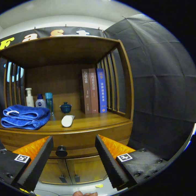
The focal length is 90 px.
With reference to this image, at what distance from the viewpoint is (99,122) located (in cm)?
33.1

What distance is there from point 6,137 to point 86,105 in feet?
1.345

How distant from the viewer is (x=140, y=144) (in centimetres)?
76.1

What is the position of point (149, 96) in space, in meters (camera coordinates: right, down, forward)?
(0.495, -0.024, 0.740)

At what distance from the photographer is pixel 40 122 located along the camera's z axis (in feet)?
0.825

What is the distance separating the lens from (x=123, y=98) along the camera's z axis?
98.3 centimetres

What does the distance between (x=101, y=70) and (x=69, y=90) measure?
261 mm

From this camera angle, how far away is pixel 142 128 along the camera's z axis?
2.584 feet

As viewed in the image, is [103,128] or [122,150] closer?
[122,150]

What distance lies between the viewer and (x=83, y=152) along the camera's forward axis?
257mm

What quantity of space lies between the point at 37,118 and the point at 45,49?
0.345m

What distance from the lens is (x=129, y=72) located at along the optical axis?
1.056ft

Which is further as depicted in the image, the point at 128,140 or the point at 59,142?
the point at 128,140

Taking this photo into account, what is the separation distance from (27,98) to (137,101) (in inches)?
36.56

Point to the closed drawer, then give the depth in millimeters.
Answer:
(66,140), 238 millimeters

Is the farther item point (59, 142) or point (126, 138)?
point (126, 138)

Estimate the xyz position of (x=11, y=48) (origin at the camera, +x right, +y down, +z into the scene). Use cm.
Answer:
(-31.7, -24.7, 17.1)

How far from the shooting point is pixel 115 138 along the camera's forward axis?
297 mm
